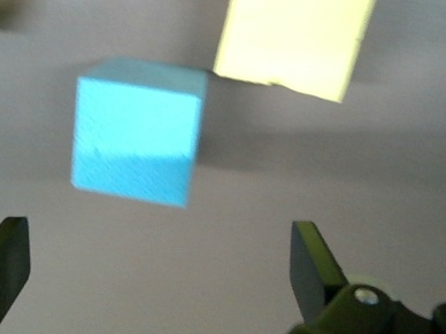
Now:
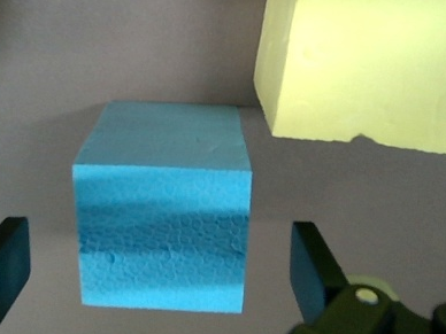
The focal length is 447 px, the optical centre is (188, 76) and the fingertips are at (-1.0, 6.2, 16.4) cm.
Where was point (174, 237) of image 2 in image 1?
[142, 141]
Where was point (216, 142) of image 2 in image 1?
[182, 83]
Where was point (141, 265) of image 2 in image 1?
[118, 161]
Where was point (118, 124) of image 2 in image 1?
[116, 66]
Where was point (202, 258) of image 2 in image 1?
[160, 160]
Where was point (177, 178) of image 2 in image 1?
[149, 97]
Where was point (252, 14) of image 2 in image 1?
[222, 2]
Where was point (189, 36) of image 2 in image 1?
[176, 13]
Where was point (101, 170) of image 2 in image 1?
[98, 85]
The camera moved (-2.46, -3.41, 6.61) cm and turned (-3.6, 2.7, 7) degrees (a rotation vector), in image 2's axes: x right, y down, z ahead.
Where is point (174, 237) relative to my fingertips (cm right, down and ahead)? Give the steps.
Match in image 1: (142, 141)
Lens distortion: small
Without the rotation = (142, 141) rotated by (3.6, -2.7, -7) degrees = (128, 119)
Shift in y = 119 − 237 = -118 px
Pixels from centre = 119 − 76 = 43 px
Depth = (focal length × move down − pixels from centre × move ahead) ÷ shift = (447 × (-3.41) − 43 × 6.61) ÷ (-118) = (-1524.27 − 284.23) ÷ (-118) = -1808.5 ÷ (-118) = 15.3 cm
Right of the camera = (x − centre x) × depth ÷ focal length = (174 − 188) × 15.3 ÷ 447 = -0.5 cm
Down from the camera = (y − centre y) × depth ÷ focal length = (237 − 76) × 15.3 ÷ 447 = 5.5 cm
Offset = (right, down, depth) − fingertips = (-0.5, 5.5, 15.3) − (-1.0, 6.2, 16.4) = (0.5, -0.7, -1.1) cm
Between the fingers? yes
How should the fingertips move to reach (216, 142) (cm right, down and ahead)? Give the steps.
Match in image 1: (182, 83)
Lens distortion: small
Without the rotation = (182, 83) rotated by (3.6, -2.7, -7) degrees = (160, 57)
Shift in y = 57 − 142 = -85 px
Pixels from centre = 57 − 76 = -19 px
Depth = (focal length × move down − pixels from centre × move ahead) ÷ shift = (447 × (-3.41) − (-19) × 6.61) ÷ (-85) = (-1524.27 − (-125.59)) ÷ (-85) = -1398.68 ÷ (-85) = 16.5 cm
Right of the camera = (x − centre x) × depth ÷ focal length = (216 − 188) × 16.5 ÷ 447 = 1.0 cm
Down from the camera = (y − centre y) × depth ÷ focal length = (142 − 76) × 16.5 ÷ 447 = 2.4 cm
Offset = (right, down, depth) − fingertips = (1.0, 2.4, 16.5) − (-1.0, 6.2, 16.4) = (2.0, -3.8, 0.1) cm
Between the fingers? no
